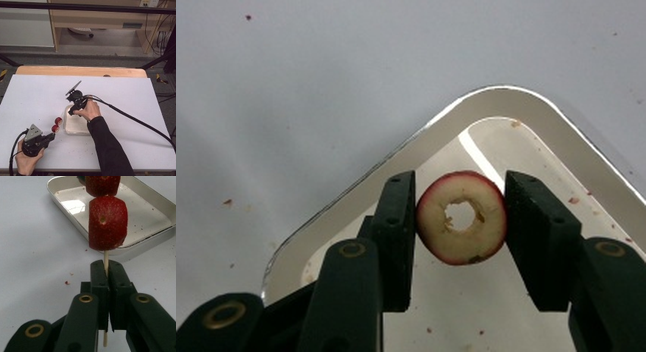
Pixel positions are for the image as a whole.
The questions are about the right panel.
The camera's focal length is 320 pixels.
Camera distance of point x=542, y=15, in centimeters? Maybe 15.0 centimeters.
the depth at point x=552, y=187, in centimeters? It's about 13.6 centimeters away.
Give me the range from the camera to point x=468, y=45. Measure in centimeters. Roughly 15.5 centimeters from the viewpoint.
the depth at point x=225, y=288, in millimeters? It's 162 millimeters away.
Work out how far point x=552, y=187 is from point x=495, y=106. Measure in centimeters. It comes to 4.4 centimeters.
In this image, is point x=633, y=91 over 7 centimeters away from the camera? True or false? True.
